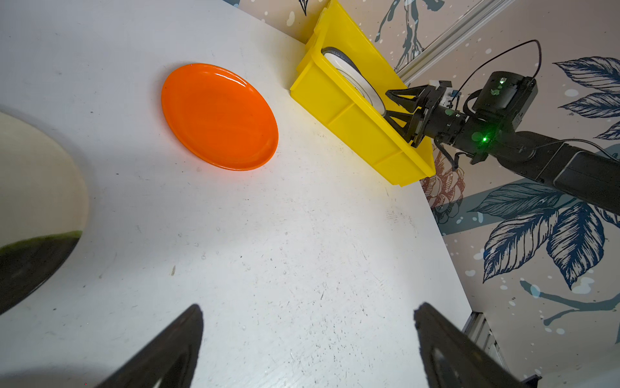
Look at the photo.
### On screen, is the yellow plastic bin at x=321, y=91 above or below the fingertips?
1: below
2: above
2

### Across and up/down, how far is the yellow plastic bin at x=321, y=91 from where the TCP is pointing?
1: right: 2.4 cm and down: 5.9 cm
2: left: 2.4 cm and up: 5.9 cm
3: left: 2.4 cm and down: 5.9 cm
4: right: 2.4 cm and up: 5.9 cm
4

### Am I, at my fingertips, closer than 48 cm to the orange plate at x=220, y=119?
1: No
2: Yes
2

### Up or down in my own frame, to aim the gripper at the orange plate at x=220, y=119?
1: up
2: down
1

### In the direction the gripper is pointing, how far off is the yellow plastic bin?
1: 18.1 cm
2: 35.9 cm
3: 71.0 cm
2

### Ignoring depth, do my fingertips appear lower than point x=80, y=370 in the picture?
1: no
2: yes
1

